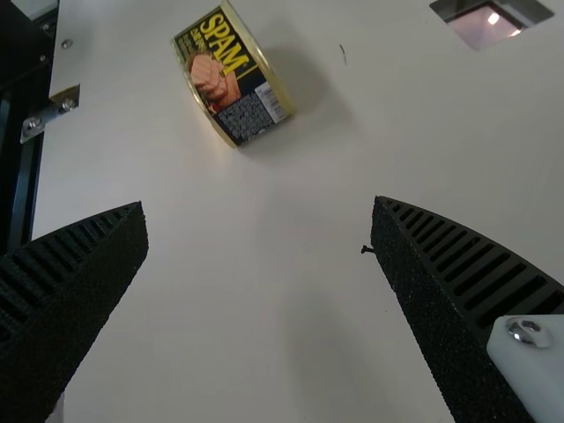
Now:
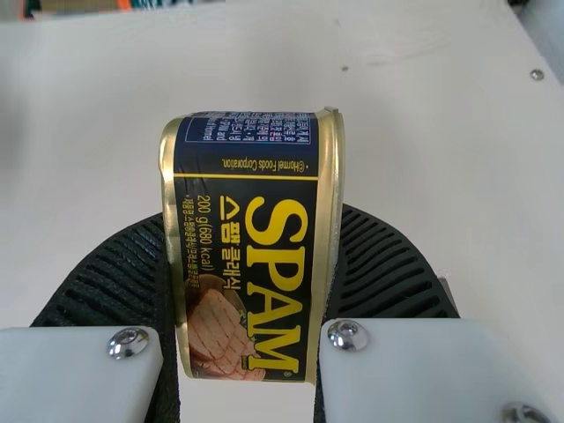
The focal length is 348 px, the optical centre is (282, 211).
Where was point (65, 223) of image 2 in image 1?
[123, 69]
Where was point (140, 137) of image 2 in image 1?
out of view
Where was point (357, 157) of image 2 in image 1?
out of view
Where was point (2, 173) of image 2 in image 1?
[74, 60]
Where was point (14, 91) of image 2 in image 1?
[76, 13]
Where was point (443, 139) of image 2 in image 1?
out of view
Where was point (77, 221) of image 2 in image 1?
[133, 64]
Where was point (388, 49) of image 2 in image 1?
out of view
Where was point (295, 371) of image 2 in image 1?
moved
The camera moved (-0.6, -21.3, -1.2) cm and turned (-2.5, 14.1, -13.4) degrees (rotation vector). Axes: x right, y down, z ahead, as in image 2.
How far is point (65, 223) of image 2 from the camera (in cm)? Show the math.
Same point in image 1: (123, 69)
Lens distortion: small
Corrected for the turn = (123, 69) rotated by (2.5, -14.1, 13.4) degrees = (48, -22)
Shift in y = -22 − 223 = -245 px
Pixels from centre = -22 − 211 = -233 px
Depth = (focal length × move down − pixels from centre × move ahead) / shift = (348 × (-21.3) − (-233) × (-1.2)) / (-245) = (-7412.4 − 279.6) / (-245) = -7692 / (-245) = 31.4 cm
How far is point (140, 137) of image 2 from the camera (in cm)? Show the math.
Same point in image 1: out of view, so can't triangulate
Estimated depth ≈ 35.1 cm
